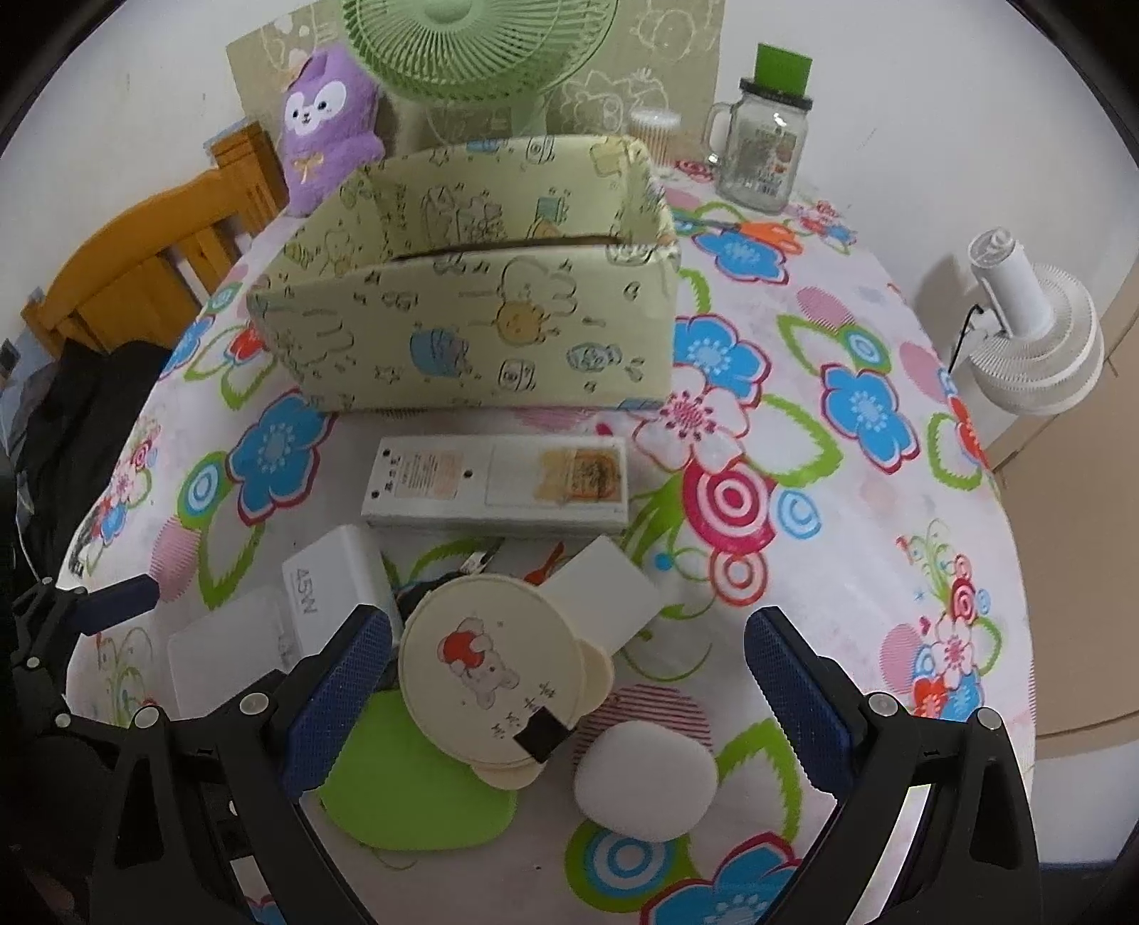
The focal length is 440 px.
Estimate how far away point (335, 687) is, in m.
0.077
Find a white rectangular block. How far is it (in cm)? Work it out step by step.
Pixel: (609, 586)
Edge pixels: (568, 560), (636, 634)
Apparent size = sqrt((636 - 568)^2 + (634 - 560)^2) = 100 px
Physical size: about 3.9 cm
Distance = focal length * physical size / apparent size = 440 * 3.9 / 100 = 17.2 cm
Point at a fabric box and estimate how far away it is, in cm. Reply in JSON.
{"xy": [484, 334], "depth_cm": 17.7}
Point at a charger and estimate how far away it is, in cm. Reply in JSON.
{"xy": [334, 586], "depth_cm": 16.1}
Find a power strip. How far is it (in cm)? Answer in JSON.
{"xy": [497, 484], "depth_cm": 19.0}
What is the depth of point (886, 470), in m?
0.211
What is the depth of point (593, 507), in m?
0.183
